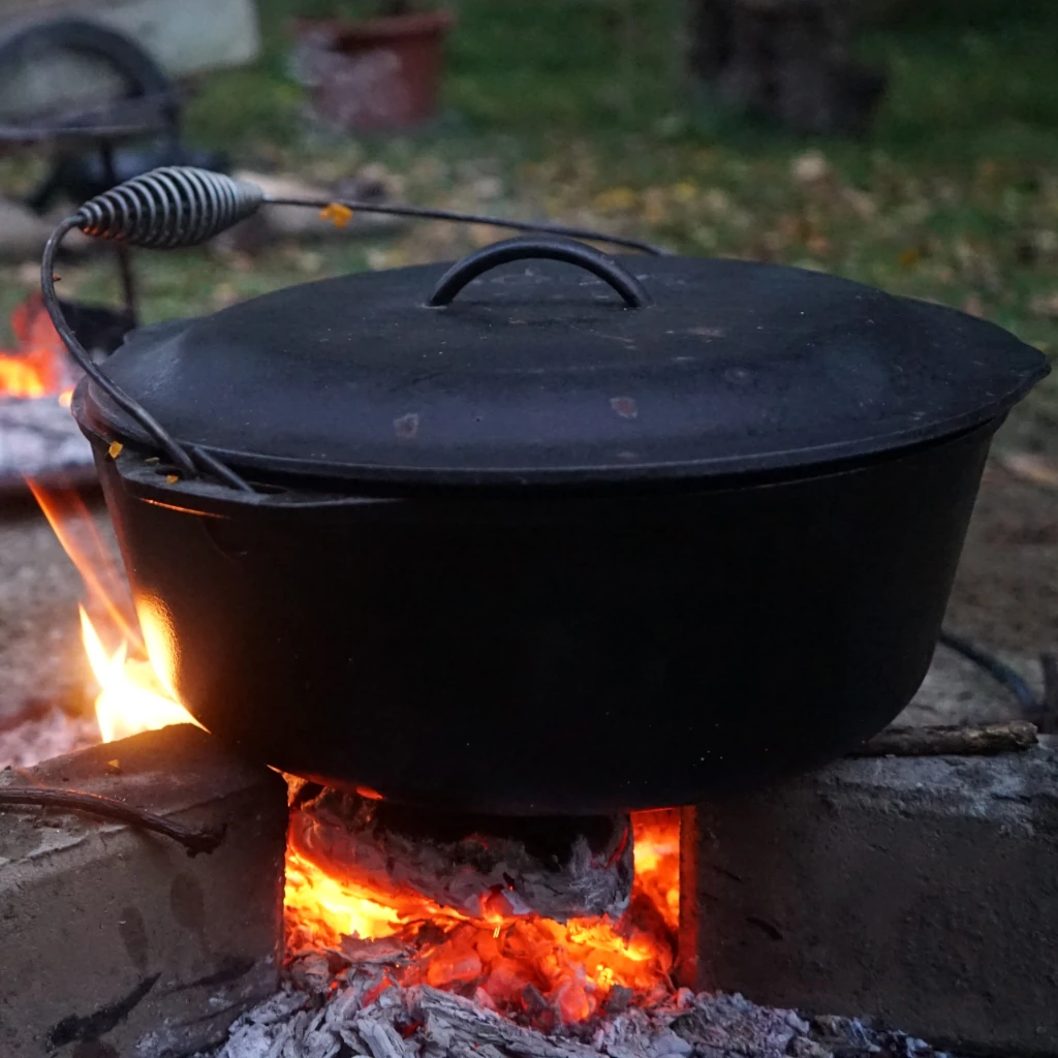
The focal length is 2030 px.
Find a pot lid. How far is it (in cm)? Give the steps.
Position in the image: (569, 372)
Endpoints: (88, 402), (1044, 365)
Size in pixels = √((1044 - 88)² + (402 - 365)²) = 957 px
Actual size ≈ 36.6 cm
Distance = focal length × actual size / size in pixels = 2030 × 36.6 / 957 = 77.6 cm
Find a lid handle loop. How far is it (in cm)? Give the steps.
Position in the image: (542, 253)
Endpoints: (449, 268), (643, 284)
Size in pixels = √((643 - 449)² + (284 - 268)²) = 195 px
Actual size ≈ 7.8 cm
Distance = focal length × actual size / size in pixels = 2030 × 7.8 / 195 = 81.2 cm
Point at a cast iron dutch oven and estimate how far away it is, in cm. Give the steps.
Position in the image: (556, 520)
Endpoints: (126, 541), (970, 497)
Size in pixels = √((970 - 126)² + (541 - 497)²) = 845 px
Actual size ≈ 31.7 cm
Distance = focal length × actual size / size in pixels = 2030 × 31.7 / 845 = 76.2 cm
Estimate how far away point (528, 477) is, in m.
0.705
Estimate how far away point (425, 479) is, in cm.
71.1
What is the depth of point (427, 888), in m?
0.858
